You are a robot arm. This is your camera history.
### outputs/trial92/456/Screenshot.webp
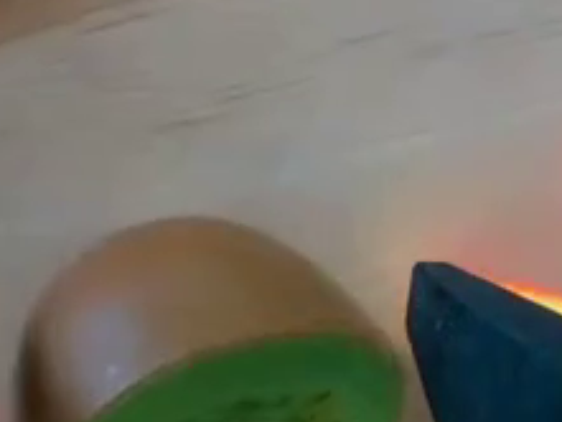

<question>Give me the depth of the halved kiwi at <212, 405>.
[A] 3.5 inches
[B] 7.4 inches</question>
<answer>A</answer>
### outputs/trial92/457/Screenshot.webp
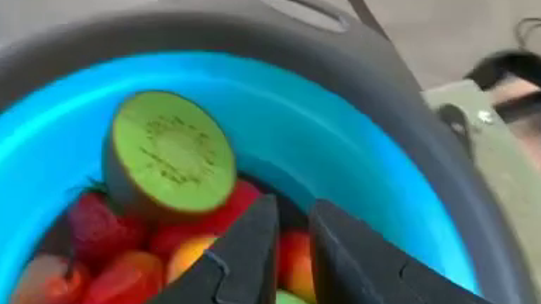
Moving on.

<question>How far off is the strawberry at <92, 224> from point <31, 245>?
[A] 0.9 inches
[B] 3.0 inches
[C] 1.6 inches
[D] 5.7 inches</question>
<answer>A</answer>
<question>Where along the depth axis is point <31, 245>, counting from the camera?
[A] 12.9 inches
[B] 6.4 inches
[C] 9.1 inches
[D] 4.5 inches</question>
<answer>B</answer>
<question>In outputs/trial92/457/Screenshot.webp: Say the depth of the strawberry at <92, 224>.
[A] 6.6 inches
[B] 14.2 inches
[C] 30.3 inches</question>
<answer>A</answer>
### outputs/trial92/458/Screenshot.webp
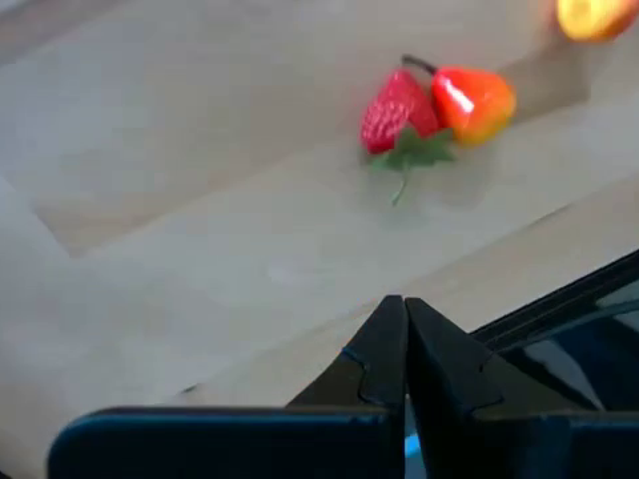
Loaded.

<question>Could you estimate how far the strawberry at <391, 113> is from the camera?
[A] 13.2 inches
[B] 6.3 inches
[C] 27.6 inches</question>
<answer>B</answer>
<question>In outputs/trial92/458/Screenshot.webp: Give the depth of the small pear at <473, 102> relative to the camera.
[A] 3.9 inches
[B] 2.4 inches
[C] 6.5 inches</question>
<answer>C</answer>
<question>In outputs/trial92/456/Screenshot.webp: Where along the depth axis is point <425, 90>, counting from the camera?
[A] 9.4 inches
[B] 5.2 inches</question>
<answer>B</answer>
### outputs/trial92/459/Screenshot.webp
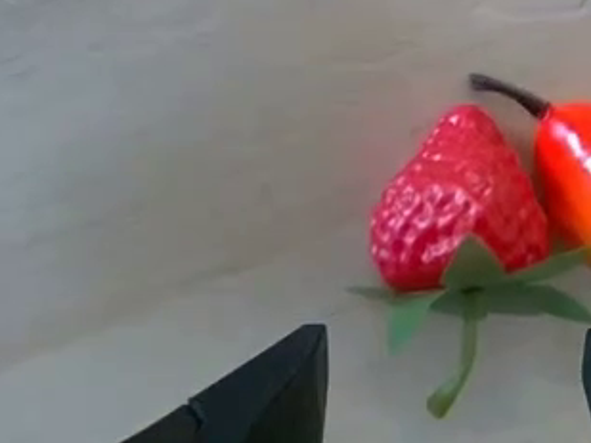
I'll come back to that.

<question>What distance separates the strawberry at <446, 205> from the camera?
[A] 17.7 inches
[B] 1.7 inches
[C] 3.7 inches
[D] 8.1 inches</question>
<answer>C</answer>
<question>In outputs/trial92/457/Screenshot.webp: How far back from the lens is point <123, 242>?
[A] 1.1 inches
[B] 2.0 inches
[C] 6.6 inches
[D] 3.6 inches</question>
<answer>C</answer>
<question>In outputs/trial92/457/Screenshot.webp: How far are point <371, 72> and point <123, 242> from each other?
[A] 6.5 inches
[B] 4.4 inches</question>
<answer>B</answer>
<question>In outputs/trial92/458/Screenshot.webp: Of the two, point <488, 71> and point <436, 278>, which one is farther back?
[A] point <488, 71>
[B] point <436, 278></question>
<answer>B</answer>
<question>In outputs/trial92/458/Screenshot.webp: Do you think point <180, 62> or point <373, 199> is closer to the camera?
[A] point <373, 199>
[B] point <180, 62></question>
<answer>B</answer>
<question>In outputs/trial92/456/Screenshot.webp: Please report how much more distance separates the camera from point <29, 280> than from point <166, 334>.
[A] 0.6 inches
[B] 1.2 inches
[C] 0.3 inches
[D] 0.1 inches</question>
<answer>B</answer>
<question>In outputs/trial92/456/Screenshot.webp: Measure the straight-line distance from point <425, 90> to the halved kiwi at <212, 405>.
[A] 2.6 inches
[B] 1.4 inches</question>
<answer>A</answer>
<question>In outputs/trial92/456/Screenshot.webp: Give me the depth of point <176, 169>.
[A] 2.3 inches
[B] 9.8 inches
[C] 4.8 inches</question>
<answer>C</answer>
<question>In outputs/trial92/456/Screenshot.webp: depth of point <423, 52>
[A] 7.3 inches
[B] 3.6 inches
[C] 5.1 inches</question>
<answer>C</answer>
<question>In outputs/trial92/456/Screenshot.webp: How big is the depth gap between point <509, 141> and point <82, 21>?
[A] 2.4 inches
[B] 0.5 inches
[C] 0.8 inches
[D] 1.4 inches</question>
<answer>D</answer>
